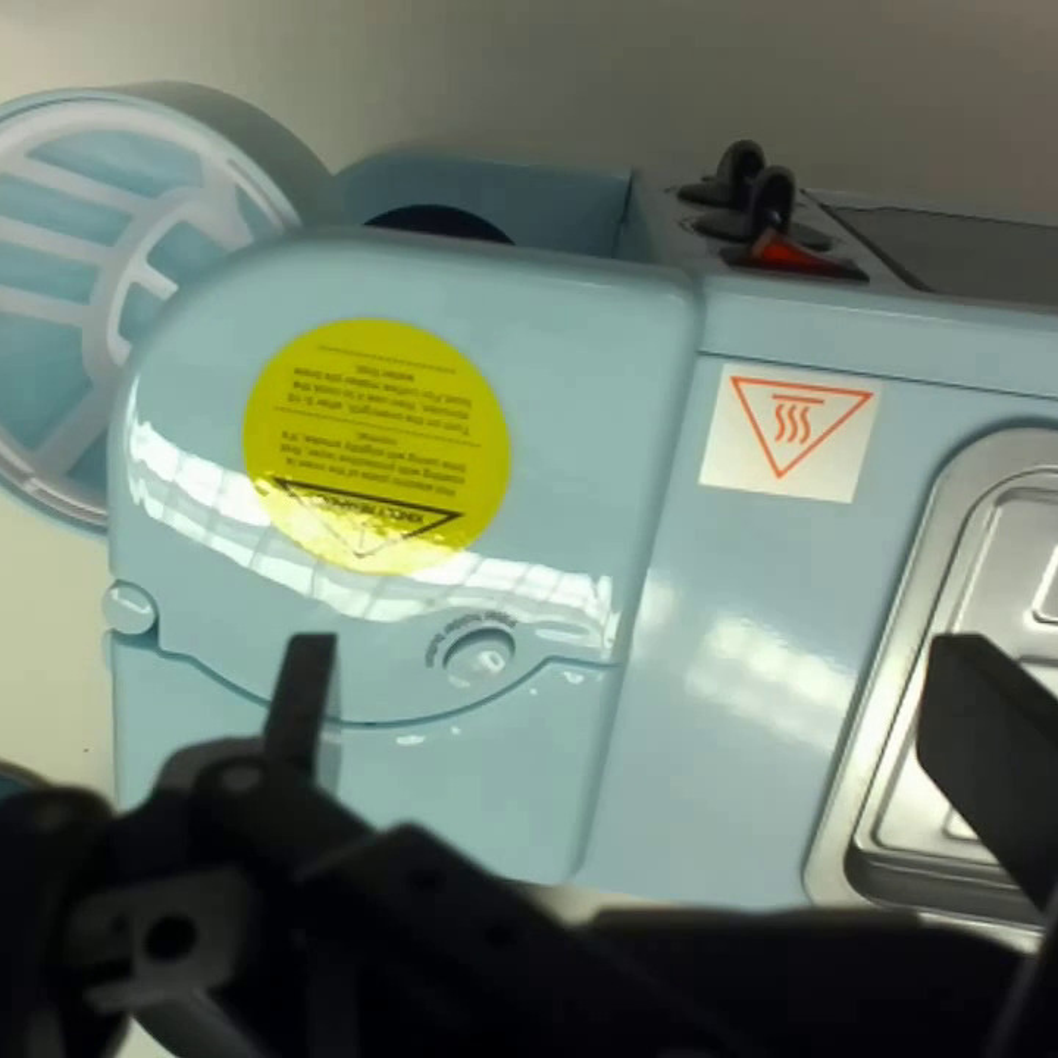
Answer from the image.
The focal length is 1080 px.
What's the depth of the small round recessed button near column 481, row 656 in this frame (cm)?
Approx. 27.8 centimeters.
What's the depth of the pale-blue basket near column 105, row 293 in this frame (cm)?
Approx. 31.2 centimeters.
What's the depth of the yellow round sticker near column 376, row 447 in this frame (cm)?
Approx. 25.7 centimeters.
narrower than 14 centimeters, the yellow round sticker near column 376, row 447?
Yes.
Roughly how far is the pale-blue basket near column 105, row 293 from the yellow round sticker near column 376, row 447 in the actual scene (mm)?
Approx. 109 millimeters.
